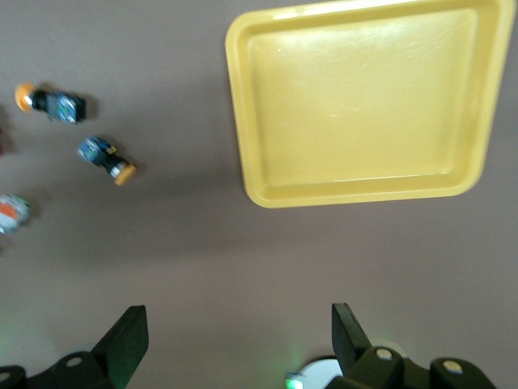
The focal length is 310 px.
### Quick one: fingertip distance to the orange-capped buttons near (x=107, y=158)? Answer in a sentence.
Right now, the orange-capped buttons near (x=107, y=158) is 39.1 cm from the gripper tips.

